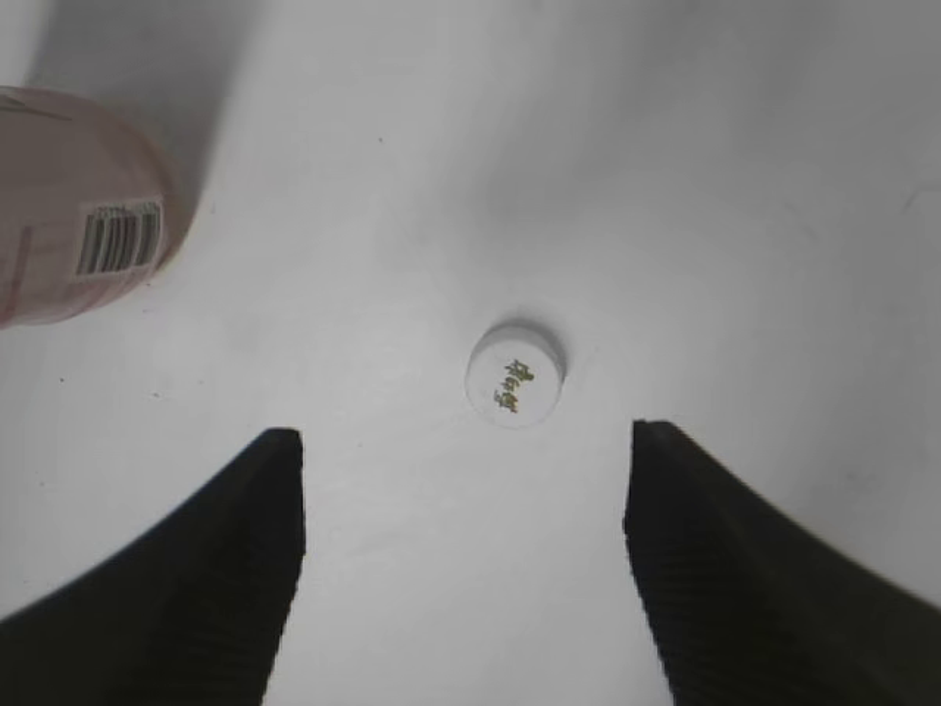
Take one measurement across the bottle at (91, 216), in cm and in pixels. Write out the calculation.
True size: about 5.5 cm
Edge pixels: (91, 102), (91, 308)
Apparent size = 308 - 102 = 206 px
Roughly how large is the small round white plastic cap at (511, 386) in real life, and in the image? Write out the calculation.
True size: about 2.6 cm
Edge pixels: (499, 423), (530, 330)
Apparent size = sqrt((530 - 499)^2 + (423 - 330)^2) = 98 px
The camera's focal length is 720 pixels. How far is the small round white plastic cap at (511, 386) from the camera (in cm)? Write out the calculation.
Depth = focal length * true size / apparent size = 720 * 2.6 / 98 = 19.1 cm
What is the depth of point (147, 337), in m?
0.22
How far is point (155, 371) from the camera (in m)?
0.22
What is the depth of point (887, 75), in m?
0.17
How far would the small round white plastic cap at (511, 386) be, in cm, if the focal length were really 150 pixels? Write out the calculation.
Depth = focal length * true size / apparent size = 150 * 2.6 / 98 = 4.0 cm
